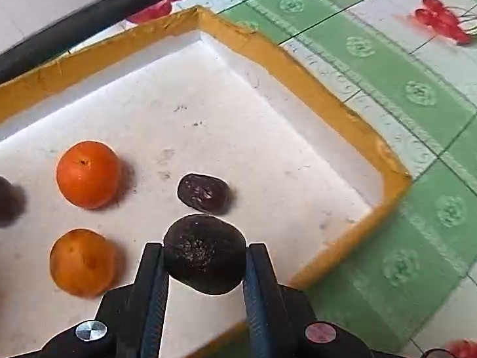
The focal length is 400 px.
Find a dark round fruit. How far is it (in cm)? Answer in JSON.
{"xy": [204, 252], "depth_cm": 11.6}
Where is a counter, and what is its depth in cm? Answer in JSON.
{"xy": [453, 185], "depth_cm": 20.0}
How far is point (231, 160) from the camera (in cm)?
22.2
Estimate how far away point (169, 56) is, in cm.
27.4
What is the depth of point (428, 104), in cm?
23.4
